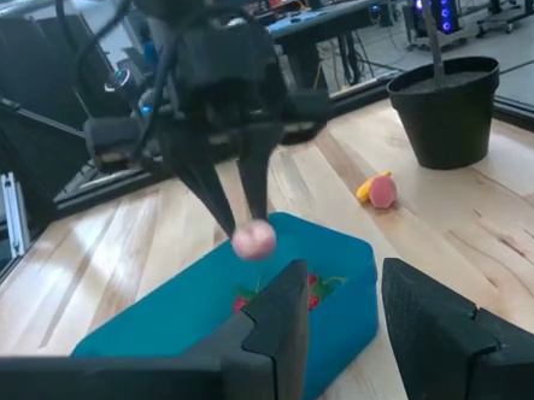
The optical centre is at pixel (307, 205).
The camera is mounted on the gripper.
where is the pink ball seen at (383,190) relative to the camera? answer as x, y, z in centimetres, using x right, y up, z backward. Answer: (8.0, 1.5, -41.8)
